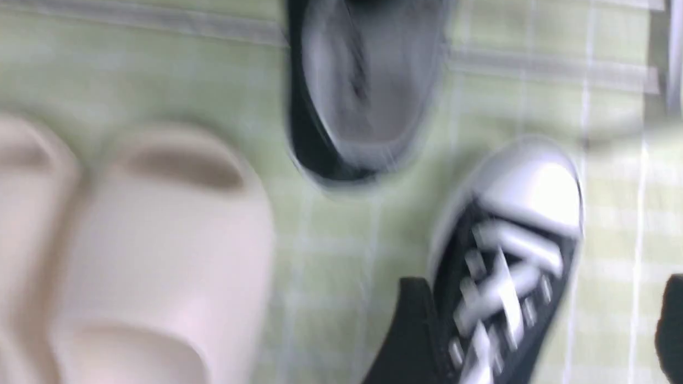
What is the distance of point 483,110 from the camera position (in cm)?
37.8

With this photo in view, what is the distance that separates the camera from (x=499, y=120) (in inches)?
14.84

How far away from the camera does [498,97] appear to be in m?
0.379

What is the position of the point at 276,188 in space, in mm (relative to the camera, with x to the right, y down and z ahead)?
(-48, -3, 367)

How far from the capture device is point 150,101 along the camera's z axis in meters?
0.360

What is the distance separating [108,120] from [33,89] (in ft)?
0.192

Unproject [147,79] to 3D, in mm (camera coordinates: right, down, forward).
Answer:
(-141, -82, 362)

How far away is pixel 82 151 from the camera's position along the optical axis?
35.2 cm

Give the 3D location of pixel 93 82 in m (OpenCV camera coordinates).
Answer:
(-0.179, -0.079, 0.359)

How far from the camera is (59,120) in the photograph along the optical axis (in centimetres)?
35.3

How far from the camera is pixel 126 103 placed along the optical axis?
1.176ft

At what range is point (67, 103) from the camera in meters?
0.355

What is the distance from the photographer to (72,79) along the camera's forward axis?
0.358 meters
